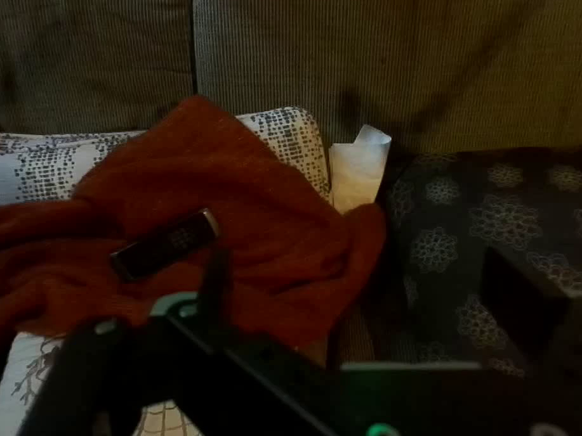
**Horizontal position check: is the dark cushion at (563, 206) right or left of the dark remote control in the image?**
right

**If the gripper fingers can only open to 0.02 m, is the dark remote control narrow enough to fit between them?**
Nope.

